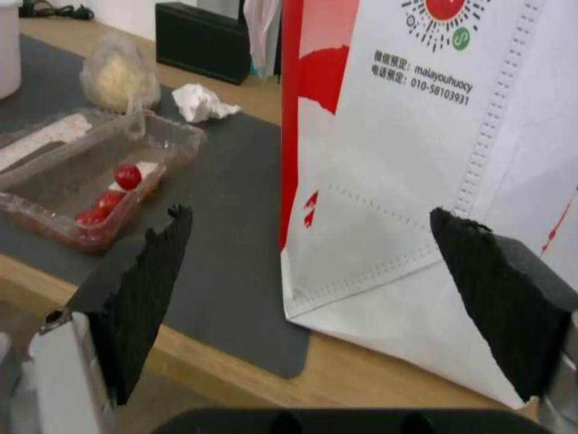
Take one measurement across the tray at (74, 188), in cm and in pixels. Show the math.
Actual size ≈ 18.3 cm
Edges: (33, 231), (148, 111)
Apparent size = √((148 − 33)² + (231 − 111)²) = 166 px
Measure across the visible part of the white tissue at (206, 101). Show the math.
Actual size ≈ 4.9 cm
Edges: (204, 86), (209, 117)
Apparent size = √((209 − 204)² + (117 − 86)²) = 31 px
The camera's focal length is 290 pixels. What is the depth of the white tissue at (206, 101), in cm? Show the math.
Distance from the camera = focal length × actual size / apparent size = 290 × 4.9 / 31 = 45.8 cm
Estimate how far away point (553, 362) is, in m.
0.074
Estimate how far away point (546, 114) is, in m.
0.154
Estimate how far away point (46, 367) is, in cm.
5.7
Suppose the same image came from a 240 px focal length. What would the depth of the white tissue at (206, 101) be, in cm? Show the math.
Distance from the camera = focal length × actual size / apparent size = 240 × 4.9 / 31 = 37.9 cm
